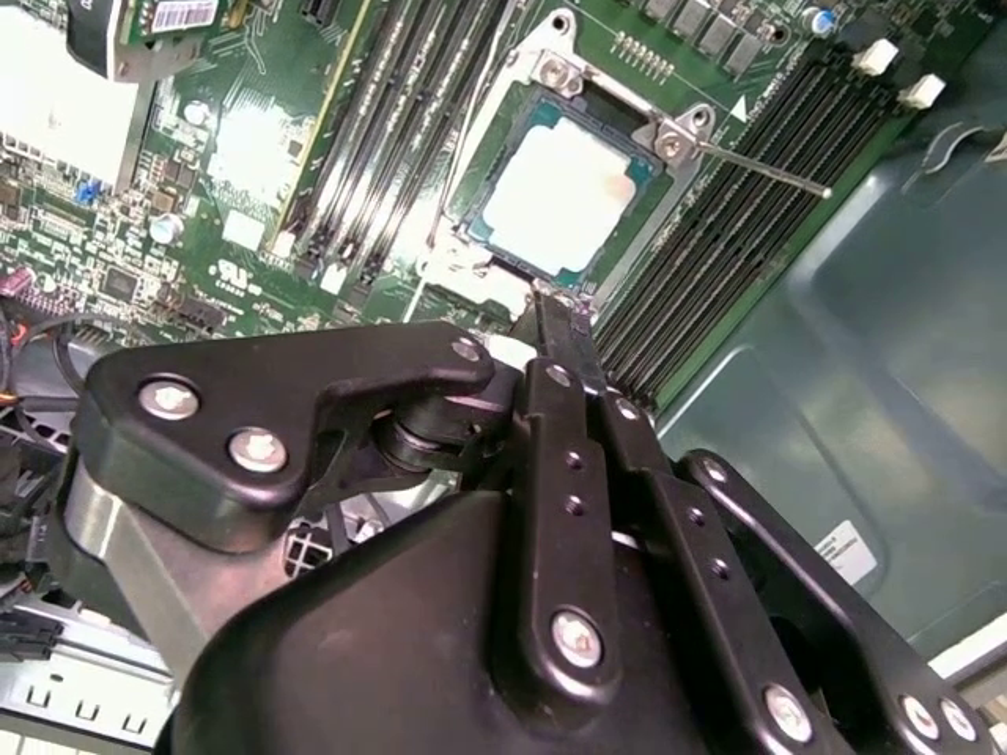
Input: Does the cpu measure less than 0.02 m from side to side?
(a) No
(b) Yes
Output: a
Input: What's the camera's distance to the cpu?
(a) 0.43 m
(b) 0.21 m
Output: b
